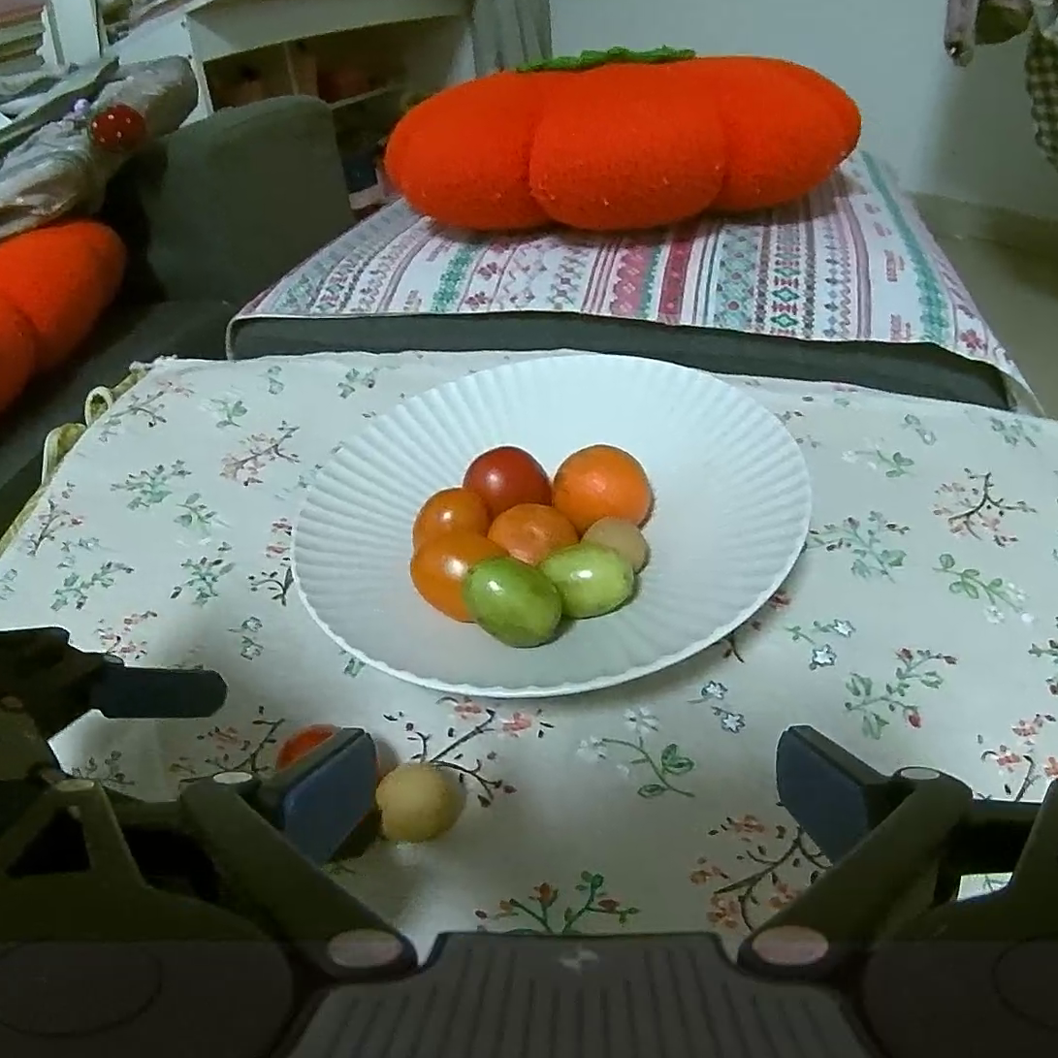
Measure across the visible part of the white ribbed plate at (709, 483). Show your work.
Real size ≈ 20.3 cm
Edges: (291, 556), (812, 496)
Size in pixels = √((812 - 291)² + (556 - 496)²) = 524 px
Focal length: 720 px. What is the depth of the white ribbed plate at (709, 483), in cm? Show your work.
Distance = focal length × real size / size in pixels = 720 × 20.3 / 524 = 27.9 cm
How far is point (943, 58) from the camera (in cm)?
125.5
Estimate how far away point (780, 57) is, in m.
1.42
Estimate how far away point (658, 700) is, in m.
0.26
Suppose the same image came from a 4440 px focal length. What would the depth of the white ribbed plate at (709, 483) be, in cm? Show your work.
Distance = focal length × real size / size in pixels = 4440 × 20.3 / 524 = 172.0 cm
